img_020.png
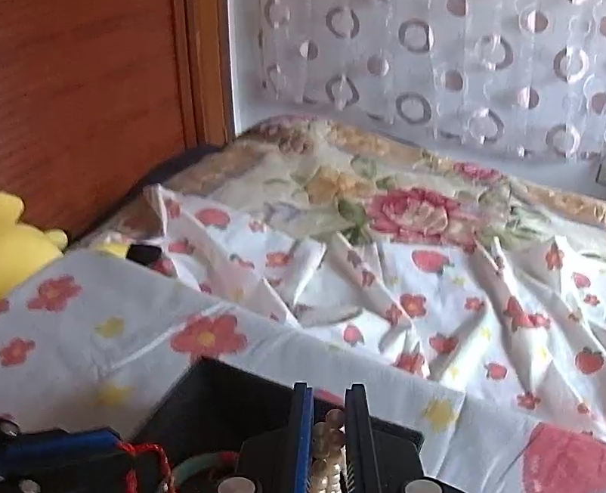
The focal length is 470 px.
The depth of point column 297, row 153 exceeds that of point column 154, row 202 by 31.9 cm.
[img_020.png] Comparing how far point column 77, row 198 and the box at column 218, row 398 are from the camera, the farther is point column 77, row 198.
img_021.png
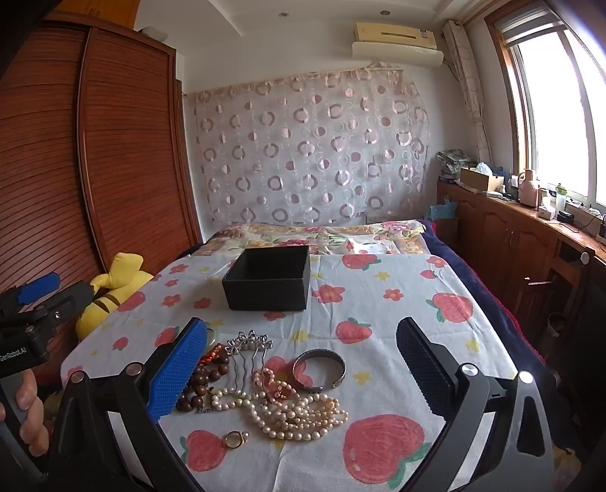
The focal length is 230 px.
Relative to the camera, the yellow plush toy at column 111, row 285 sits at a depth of 59.6 cm.
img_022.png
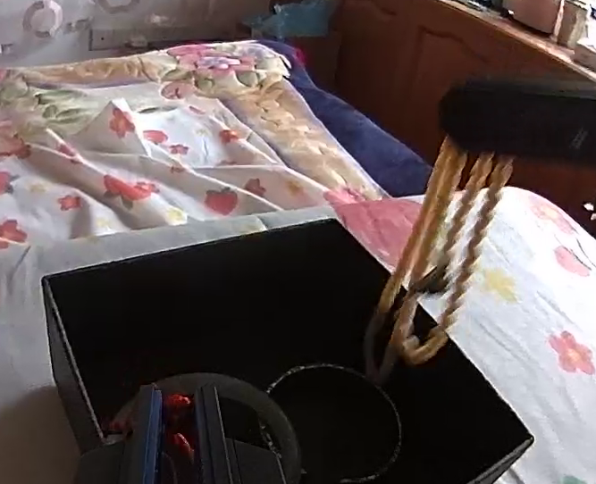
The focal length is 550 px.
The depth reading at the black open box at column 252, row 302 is 22.7 cm.
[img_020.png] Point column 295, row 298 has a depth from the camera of 77.1 cm.
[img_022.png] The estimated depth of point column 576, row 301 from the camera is 34.4 cm.
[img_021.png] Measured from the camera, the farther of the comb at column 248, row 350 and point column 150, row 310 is point column 150, row 310.
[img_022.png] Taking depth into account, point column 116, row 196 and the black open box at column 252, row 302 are 58.5 cm apart.
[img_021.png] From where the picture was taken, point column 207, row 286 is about 44.7 cm away.
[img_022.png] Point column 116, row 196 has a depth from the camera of 75.3 cm.
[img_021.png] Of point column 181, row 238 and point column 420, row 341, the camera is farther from point column 181, row 238.
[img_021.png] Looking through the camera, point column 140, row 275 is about 69.9 cm away.
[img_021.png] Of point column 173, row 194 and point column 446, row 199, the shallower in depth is point column 173, row 194.
